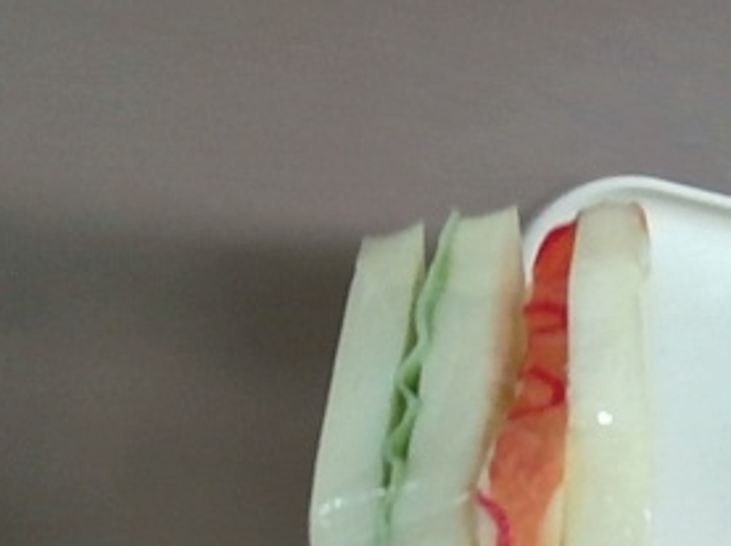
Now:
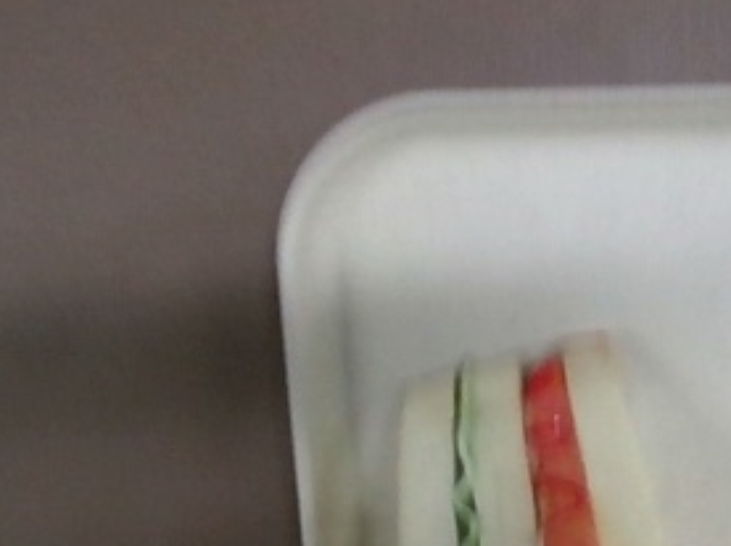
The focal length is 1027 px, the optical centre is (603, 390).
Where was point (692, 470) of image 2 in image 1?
out of view
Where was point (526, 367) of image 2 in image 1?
moved
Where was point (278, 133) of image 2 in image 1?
[529, 176]
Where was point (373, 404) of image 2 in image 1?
hidden
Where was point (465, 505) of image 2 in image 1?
moved
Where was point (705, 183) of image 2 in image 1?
out of view
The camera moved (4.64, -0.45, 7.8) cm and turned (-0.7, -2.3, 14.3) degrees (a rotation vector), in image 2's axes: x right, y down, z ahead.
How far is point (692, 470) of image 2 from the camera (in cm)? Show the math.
In image 1: out of view, so can't triangulate
Depth by eye ≈ 24.0 cm
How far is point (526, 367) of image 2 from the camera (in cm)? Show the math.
In image 1: it moved, so can't triangulate
Depth by eye ≈ 21.8 cm
